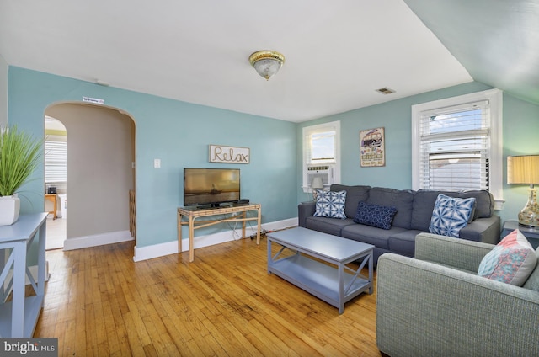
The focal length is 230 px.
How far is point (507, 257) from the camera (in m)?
1.149
